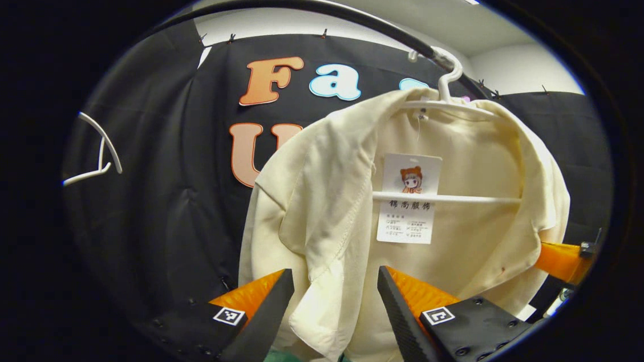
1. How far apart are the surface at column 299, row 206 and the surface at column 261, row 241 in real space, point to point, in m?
That's roughly 0.057 meters.
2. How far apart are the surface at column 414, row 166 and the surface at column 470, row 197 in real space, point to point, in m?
That's roughly 0.068 meters.
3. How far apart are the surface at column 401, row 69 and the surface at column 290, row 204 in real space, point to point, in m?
That's roughly 1.060 meters.
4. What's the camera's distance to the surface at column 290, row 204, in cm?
Depth: 16.9 centimeters.
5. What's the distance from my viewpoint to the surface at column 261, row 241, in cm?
16.4 centimeters.
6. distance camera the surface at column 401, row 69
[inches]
The camera is 30.3 inches from the surface at column 401, row 69.
